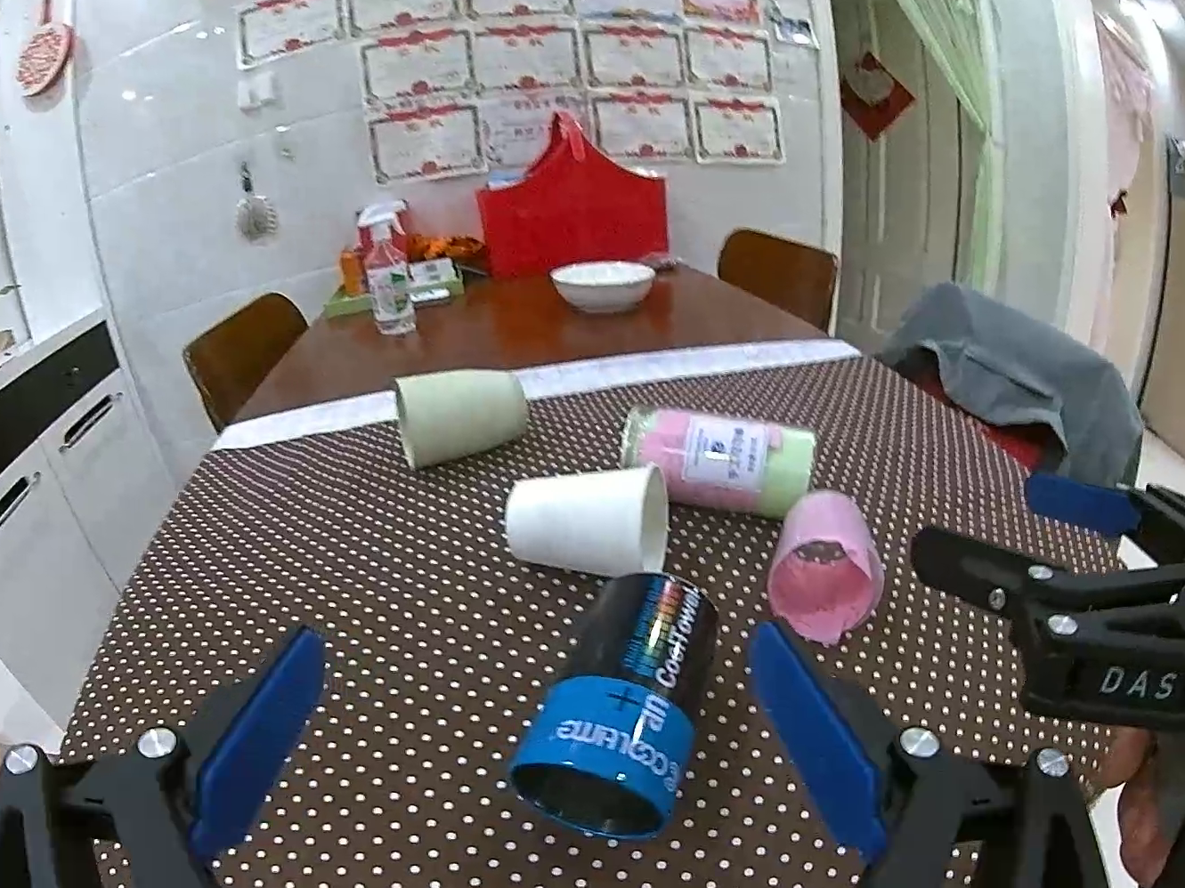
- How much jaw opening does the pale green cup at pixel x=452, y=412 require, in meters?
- approx. 0.072 meters
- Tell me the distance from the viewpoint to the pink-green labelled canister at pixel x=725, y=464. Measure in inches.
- approx. 13.8 inches
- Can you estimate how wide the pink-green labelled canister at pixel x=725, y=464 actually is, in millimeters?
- approx. 62 millimeters
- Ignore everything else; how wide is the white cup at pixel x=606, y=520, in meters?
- approx. 0.059 meters
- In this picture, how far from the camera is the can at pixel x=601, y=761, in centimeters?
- approx. 17.1 centimeters
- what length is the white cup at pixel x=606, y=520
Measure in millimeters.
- approx. 107 millimeters
